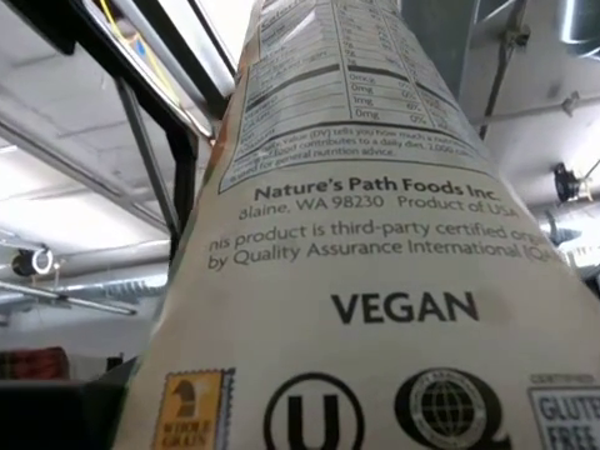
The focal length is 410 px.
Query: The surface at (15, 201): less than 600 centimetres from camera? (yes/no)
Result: yes
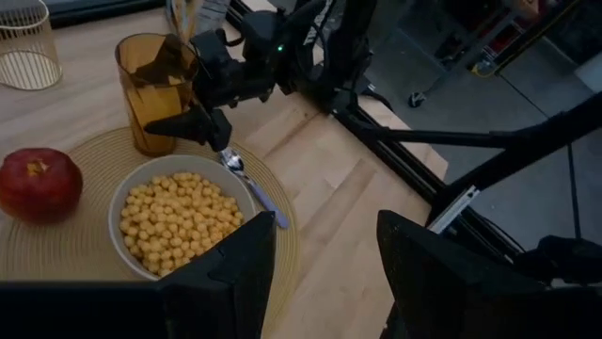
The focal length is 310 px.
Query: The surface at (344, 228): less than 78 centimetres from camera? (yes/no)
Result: yes
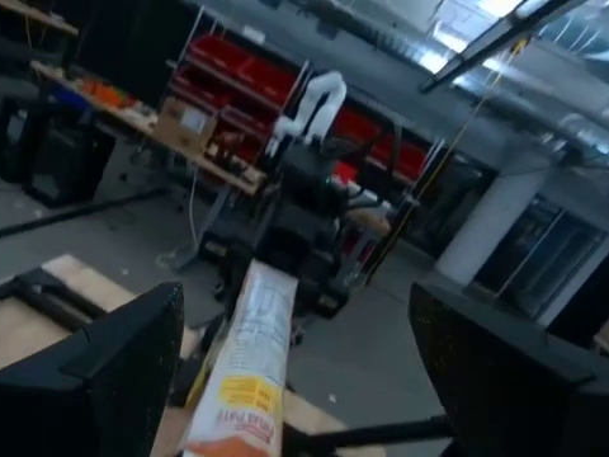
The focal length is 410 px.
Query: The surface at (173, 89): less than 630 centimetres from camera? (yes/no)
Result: yes
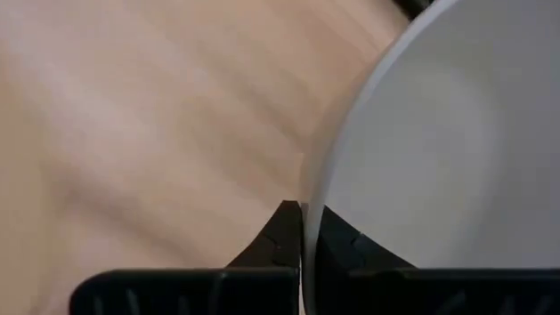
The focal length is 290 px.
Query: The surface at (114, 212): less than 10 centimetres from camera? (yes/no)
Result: no
